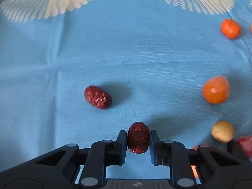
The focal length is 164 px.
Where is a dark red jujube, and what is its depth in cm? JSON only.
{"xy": [138, 139], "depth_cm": 13.6}
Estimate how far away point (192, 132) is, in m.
0.183
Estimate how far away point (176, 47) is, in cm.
22.8
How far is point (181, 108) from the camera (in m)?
0.194
